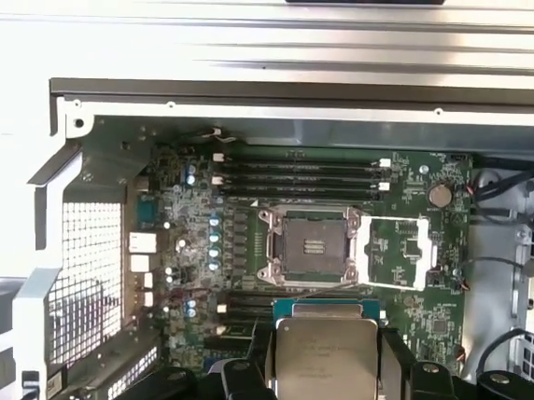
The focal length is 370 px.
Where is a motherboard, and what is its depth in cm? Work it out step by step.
Pixel: (262, 224)
Edges: (161, 256), (465, 256)
Size in the image = 465 - 161 = 304 px
Real size ~ 28.6 cm
Distance from the camera = focal length * real size / size in the image = 370 * 28.6 / 304 = 34.8 cm
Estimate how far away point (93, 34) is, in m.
0.359
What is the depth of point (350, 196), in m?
0.339
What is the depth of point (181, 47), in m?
0.361
